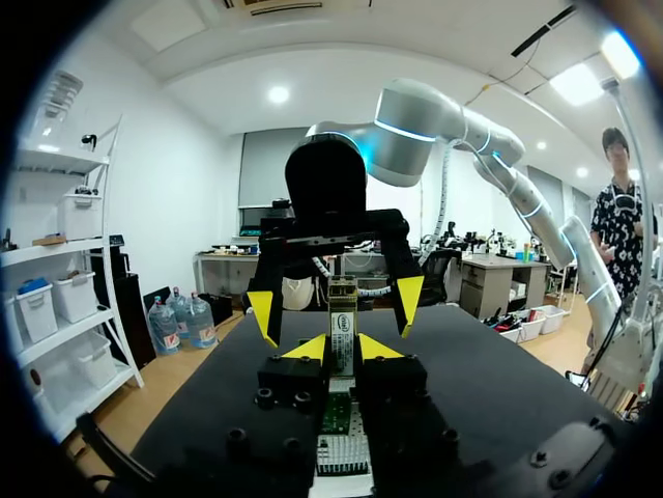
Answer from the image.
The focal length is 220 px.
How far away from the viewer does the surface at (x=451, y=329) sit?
The depth at the surface at (x=451, y=329) is 0.50m.
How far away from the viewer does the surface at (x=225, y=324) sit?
The depth at the surface at (x=225, y=324) is 2.09m.
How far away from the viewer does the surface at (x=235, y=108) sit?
The depth at the surface at (x=235, y=108) is 2.02m.
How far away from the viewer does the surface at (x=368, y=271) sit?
The depth at the surface at (x=368, y=271) is 2.78m.
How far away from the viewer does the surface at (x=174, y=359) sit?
The depth at the surface at (x=174, y=359) is 1.21m.
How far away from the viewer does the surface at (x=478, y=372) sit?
The depth at the surface at (x=478, y=372) is 0.30m.
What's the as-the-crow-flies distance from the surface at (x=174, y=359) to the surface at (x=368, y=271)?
The 3D distance between the surface at (x=174, y=359) and the surface at (x=368, y=271) comes to 2.38m.
